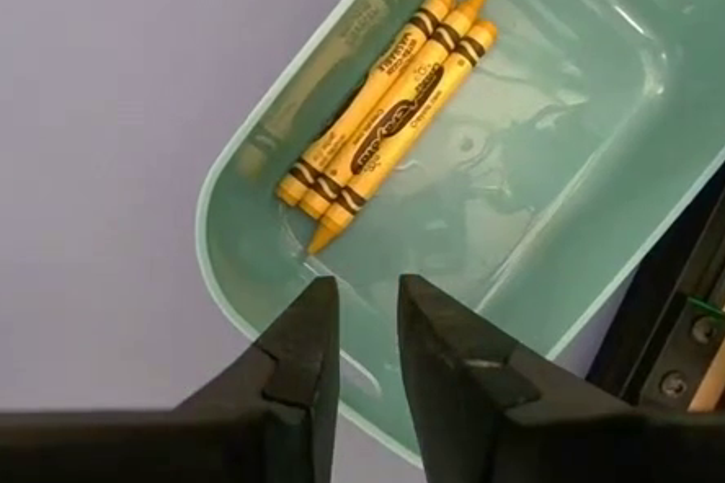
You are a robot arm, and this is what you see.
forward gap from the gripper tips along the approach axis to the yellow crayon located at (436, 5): 8 centimeters
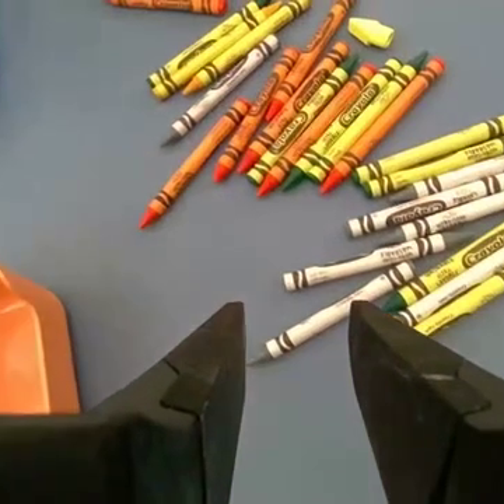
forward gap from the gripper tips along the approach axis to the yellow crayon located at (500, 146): 13 centimeters
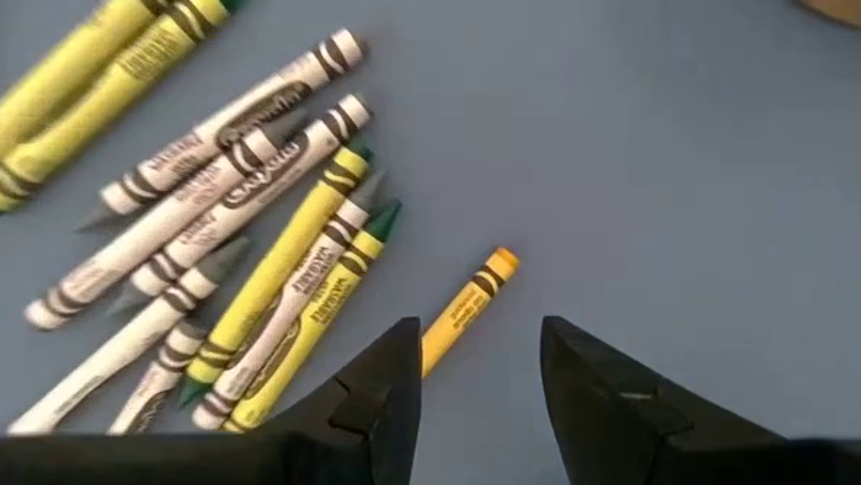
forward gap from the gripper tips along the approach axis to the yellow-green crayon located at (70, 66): 3 centimeters
